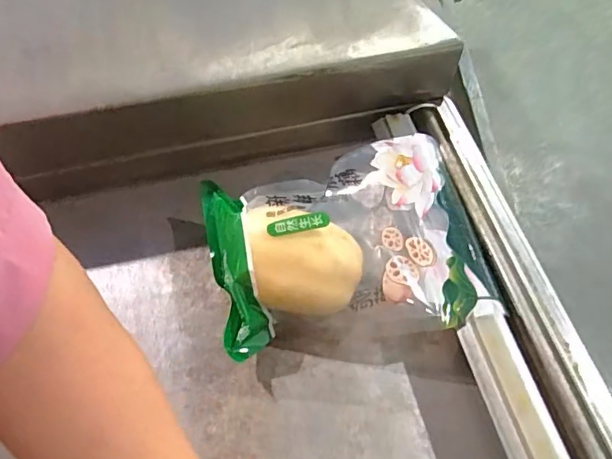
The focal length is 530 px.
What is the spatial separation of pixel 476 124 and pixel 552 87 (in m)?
1.28

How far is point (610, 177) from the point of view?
150.5 cm

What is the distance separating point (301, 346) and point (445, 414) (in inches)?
5.44

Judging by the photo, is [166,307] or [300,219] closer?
[300,219]

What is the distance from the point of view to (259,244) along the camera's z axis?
0.46 meters

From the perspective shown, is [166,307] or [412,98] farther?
[412,98]

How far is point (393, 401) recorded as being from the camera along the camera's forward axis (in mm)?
467

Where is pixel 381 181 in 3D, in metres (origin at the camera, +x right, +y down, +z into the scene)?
(0.072, -0.046, 0.506)

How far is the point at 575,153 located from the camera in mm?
1562

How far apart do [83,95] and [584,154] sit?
1454mm

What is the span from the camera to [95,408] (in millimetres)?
269

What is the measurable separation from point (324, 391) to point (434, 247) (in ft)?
0.54

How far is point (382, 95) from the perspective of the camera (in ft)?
1.89

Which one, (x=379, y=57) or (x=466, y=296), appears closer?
(x=466, y=296)

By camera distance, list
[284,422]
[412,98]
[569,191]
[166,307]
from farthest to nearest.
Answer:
1. [569,191]
2. [412,98]
3. [166,307]
4. [284,422]

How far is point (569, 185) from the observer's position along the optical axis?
1.53m

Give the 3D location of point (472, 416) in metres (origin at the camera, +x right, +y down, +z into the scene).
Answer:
(0.143, 0.161, 0.461)

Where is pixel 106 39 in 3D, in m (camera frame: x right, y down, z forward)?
(-0.200, -0.191, 0.516)

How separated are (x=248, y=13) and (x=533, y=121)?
1.39m

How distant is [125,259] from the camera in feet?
1.78

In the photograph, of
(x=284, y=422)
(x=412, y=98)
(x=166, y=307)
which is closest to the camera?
(x=284, y=422)

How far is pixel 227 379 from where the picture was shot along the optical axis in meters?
0.47

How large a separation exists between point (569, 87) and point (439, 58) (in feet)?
4.32
